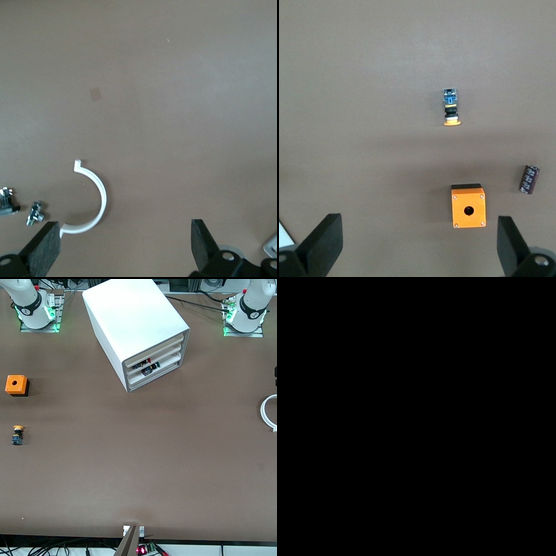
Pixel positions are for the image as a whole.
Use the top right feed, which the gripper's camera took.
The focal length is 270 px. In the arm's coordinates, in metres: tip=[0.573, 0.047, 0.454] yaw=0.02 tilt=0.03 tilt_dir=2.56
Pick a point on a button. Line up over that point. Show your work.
Button: pixel (451, 107)
Going straight down, the gripper lands at: (438, 132)
Error right in the image: about 0.029 m
Error up in the image: about 0.058 m
Image right, in the arm's axes = (cos(yaw), sin(yaw)) = (cos(0.02), sin(0.02)) = (1.000, 0.020)
Image up, in the arm's axes = (-sin(yaw), cos(yaw)) = (-0.020, 1.000)
Move = error right * image right + error up * image up = 0.029 * (1.000, 0.020) + 0.058 * (-0.020, 1.000) = (0.028, 0.059) m
Goal = tip + move = (0.573, 0.047) + (0.028, 0.059) = (0.601, 0.106) m
Length of the move = sqrt(0.028^2 + 0.059^2) = 0.065 m
Lined up before the move (within 0.02 m)? 0.065 >= 0.02, so no
